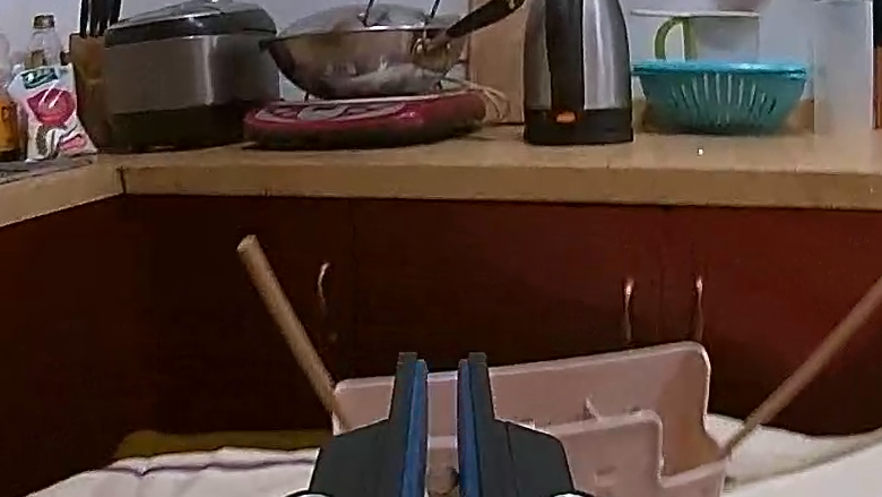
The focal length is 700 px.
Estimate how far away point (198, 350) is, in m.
0.925
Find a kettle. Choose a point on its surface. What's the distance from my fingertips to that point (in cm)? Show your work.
Where the fingertips would meet: at (443, 387), depth ≈ 13.1 cm
Kettle: at (577, 43), depth ≈ 83.2 cm
Ahead = object depth - fingertip depth = 83.2 - 13.1 = 70.1 cm
Right of the fingertips ≈ 16.3 cm
Down from the fingertips ≈ -23.2 cm
Straight-line distance = √(ahead² + right² + down²) = √(70.1² + 16.3² + (-23.2)²) = 75.6 cm
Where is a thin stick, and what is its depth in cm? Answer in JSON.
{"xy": [822, 354], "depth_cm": 27.7}
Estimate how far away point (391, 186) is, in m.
0.771
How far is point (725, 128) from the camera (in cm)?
95.5
